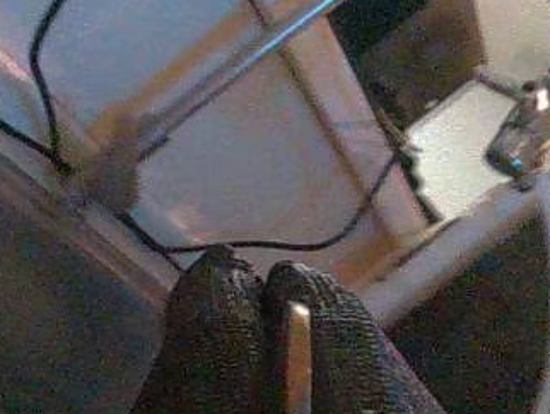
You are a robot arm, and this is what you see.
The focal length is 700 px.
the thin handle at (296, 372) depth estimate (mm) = 69
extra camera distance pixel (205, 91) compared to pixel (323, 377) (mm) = 378
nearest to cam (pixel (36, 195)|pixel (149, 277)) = pixel (36, 195)
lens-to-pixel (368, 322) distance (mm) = 78
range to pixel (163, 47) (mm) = 499
